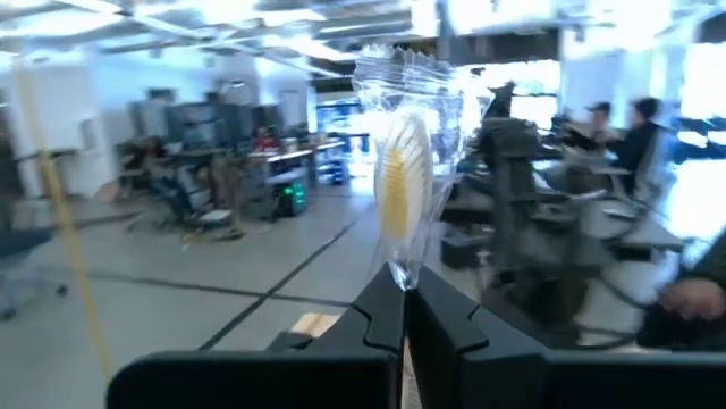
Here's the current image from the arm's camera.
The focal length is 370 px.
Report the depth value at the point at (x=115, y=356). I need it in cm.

212.5

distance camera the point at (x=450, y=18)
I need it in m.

4.462

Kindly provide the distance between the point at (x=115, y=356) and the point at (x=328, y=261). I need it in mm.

1692

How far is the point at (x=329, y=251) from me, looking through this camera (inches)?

140.9

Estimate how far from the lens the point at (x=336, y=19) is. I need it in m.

4.989

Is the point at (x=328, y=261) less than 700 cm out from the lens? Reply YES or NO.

YES

